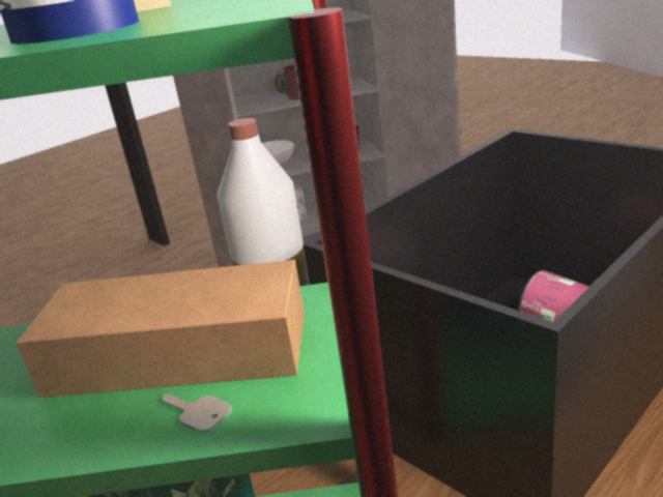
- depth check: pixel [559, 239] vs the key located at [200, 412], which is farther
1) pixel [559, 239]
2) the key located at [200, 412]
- 1
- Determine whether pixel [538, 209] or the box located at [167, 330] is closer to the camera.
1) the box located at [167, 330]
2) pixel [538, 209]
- 1
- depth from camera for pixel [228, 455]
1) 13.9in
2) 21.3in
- 1
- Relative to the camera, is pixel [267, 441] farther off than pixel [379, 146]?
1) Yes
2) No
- 2
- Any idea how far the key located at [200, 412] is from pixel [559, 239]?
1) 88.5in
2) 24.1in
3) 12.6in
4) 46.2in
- 2
